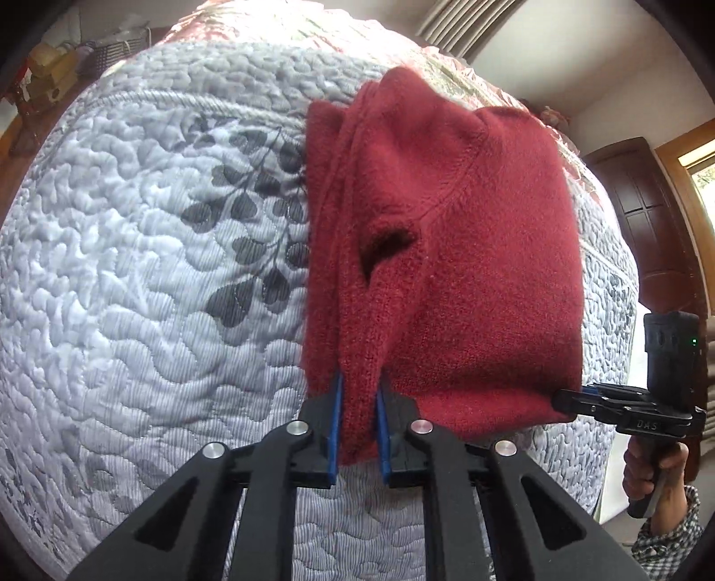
> Determine whether point <229, 118> or the grey quilted bedspread at <133, 267> is closer to the camera. Answer in a sentence.
It's the grey quilted bedspread at <133, 267>.
> Determine whether the dark red knitted garment at <469, 250> or point <166, 398> is closer to the camera. Answer in a sentence.
It's point <166, 398>.
> Determine whether point <473, 322> or point <393, 280> is closer to the camera. Answer in a sentence.
It's point <393, 280>.
